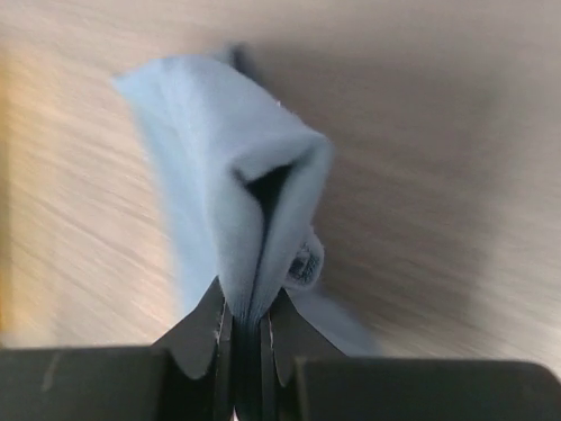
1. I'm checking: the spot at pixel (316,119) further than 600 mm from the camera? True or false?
false
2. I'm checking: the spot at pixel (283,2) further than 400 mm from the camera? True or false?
false
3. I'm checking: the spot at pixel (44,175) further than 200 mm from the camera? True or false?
true
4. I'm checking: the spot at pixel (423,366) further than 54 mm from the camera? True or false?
false
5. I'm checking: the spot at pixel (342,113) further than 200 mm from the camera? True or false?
true
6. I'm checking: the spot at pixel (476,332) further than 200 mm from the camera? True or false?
true
